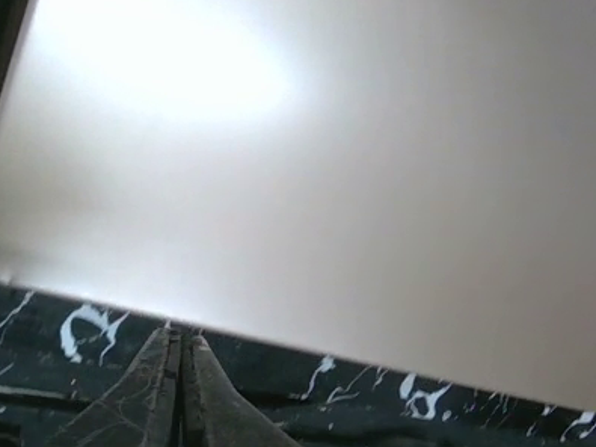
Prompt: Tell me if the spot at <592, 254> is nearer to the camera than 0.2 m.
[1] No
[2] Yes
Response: [1]

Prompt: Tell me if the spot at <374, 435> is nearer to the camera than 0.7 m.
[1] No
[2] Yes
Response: [2]

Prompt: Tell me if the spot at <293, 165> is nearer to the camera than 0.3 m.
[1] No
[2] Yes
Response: [2]

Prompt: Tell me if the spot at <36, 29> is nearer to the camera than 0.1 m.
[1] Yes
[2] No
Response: [2]

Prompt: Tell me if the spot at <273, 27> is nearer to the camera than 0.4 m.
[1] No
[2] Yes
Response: [2]

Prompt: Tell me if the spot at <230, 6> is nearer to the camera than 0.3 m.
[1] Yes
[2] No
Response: [1]

